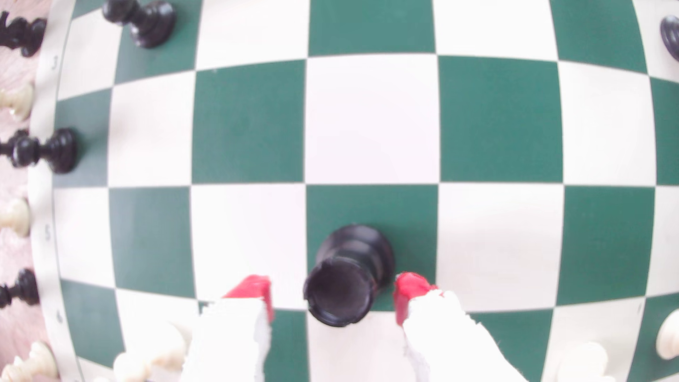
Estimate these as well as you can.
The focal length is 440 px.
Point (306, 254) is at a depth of 12.5 centimeters.
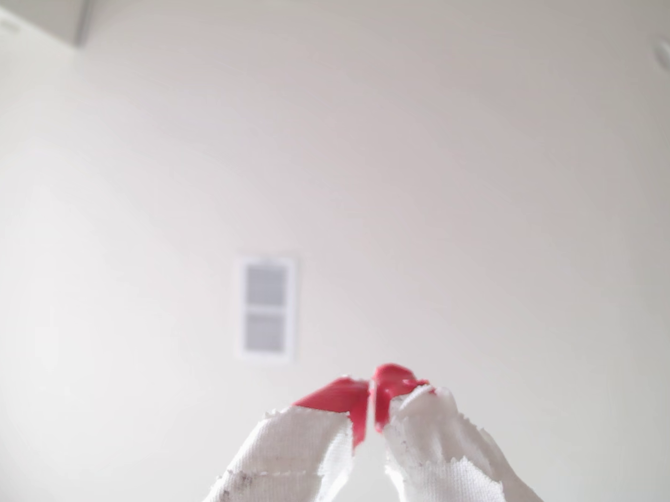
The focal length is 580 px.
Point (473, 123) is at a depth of 129.8 centimeters.
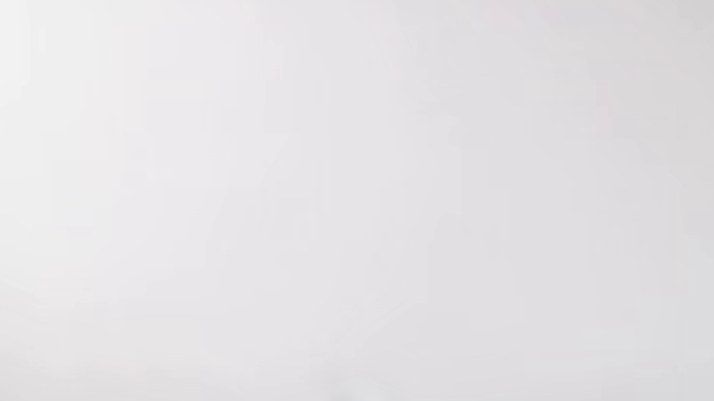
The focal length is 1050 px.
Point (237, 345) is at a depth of 188.2 centimeters.
